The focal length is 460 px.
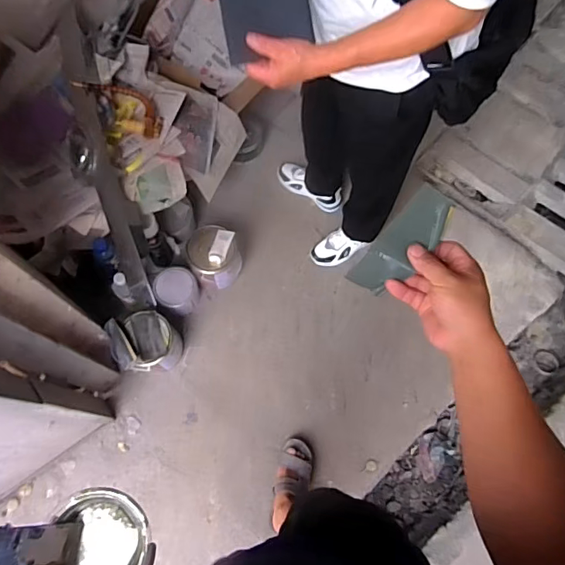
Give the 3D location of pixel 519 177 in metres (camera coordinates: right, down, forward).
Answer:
(0.910, -0.403, 1.814)

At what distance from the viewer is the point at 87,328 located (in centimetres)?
124.7

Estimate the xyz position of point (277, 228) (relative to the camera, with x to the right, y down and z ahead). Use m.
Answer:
(-0.017, -0.189, 1.632)

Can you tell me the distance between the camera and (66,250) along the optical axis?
1.282 metres

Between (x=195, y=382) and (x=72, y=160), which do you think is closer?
(x=72, y=160)

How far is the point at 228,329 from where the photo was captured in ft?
4.953

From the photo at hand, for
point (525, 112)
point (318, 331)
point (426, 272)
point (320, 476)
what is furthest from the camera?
point (525, 112)

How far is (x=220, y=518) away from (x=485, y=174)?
1499 mm

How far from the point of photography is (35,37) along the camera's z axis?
1356 millimetres

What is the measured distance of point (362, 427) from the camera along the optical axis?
1409mm

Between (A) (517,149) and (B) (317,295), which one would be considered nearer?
(B) (317,295)

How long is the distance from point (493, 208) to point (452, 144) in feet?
0.935

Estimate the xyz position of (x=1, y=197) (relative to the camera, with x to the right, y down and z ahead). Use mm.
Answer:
(-715, -216, 1180)

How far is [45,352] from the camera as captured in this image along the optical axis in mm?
1035

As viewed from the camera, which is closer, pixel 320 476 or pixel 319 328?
pixel 320 476

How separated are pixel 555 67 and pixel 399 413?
5.231 ft

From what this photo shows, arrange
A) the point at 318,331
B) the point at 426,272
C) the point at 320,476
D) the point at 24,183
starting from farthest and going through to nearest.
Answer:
the point at 318,331, the point at 320,476, the point at 24,183, the point at 426,272

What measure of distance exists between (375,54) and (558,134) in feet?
5.111

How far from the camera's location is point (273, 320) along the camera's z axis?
1535 mm

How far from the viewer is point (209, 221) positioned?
5.518 feet

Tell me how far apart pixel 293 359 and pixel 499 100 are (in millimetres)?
1342

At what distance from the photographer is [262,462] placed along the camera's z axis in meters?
1.378

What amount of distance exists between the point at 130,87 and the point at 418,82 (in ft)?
2.855
